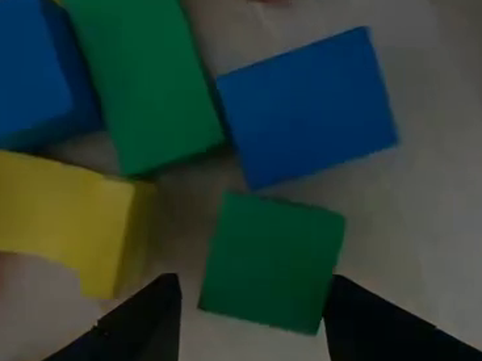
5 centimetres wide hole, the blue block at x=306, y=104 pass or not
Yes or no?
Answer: Yes.
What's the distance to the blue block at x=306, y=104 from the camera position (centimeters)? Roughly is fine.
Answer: 9
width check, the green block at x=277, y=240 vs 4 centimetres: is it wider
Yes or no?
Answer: No.
